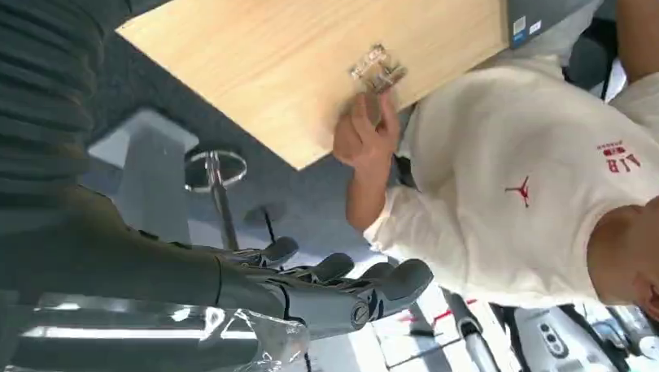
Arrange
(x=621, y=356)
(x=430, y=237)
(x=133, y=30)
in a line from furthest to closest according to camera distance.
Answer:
1. (x=621, y=356)
2. (x=430, y=237)
3. (x=133, y=30)

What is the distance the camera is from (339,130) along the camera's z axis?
501 mm

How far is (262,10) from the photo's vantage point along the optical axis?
1.127ft

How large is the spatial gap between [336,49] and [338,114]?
0.11 meters

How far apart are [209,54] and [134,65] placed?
3.074ft

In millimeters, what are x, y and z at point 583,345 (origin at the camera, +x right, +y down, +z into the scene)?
(1036, 652, 1432)

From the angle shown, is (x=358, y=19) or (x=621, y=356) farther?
(x=621, y=356)

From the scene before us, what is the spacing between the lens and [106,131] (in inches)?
49.49

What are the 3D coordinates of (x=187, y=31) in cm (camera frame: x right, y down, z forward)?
(-13.6, -14.9, 33.4)

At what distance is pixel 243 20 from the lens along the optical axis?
346 millimetres

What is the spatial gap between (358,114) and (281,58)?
0.13 m

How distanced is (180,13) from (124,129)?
3.627 ft

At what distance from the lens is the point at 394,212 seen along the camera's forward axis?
0.61 meters

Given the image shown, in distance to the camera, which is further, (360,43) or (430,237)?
(430,237)

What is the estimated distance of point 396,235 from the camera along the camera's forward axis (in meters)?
0.60

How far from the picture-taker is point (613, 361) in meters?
1.39

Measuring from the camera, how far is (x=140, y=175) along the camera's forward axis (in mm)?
1175

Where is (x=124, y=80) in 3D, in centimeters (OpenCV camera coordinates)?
(-67.3, -34.8, 113.6)

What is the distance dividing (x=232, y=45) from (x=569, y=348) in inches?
68.42

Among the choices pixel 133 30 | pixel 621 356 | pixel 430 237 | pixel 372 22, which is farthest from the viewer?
pixel 621 356

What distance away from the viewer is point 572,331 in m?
1.46

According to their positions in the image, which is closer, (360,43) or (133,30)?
(133,30)

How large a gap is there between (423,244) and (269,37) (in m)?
0.41
